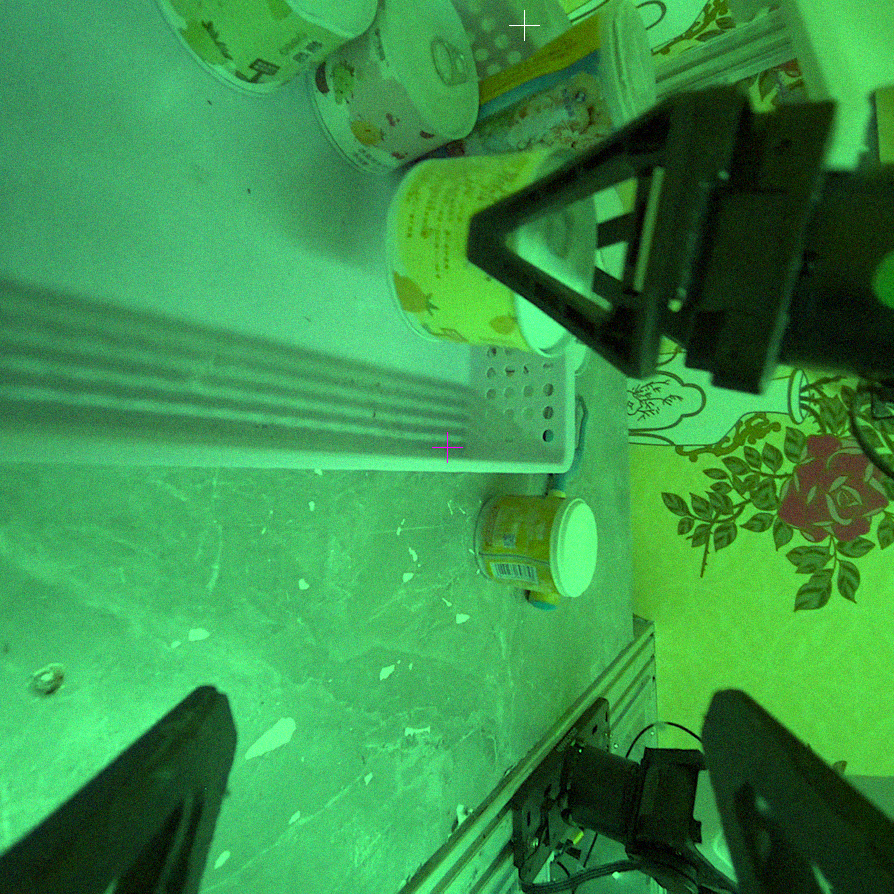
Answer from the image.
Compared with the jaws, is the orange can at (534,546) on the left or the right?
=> Right!
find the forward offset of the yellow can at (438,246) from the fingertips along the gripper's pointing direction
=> 14.3 cm ahead.
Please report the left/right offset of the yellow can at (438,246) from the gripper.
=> Estimate: 0.8 cm left.
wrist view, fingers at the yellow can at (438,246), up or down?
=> I'd say up.
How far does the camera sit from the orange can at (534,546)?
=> Somewhere near 35.4 cm.
